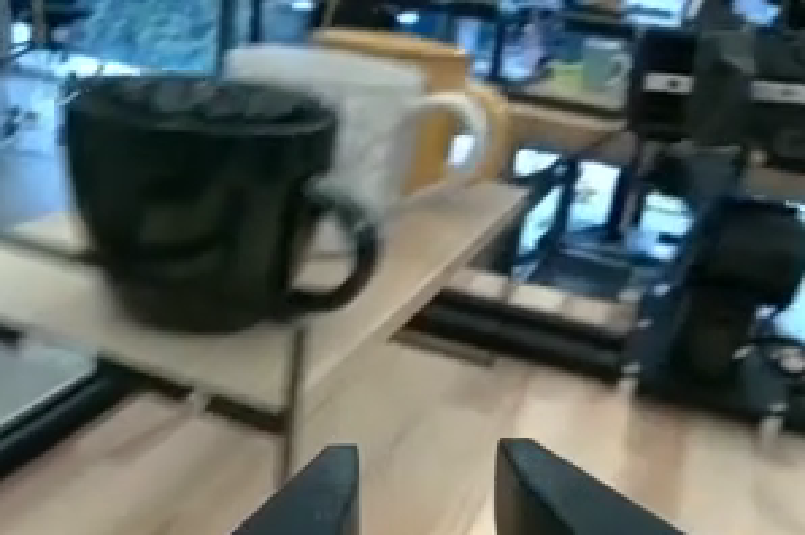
To bring the black mug to the horizontal middle of the image, push it to the right.
In image terms, the vertical direction the black mug must move to reach the handle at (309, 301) is down.
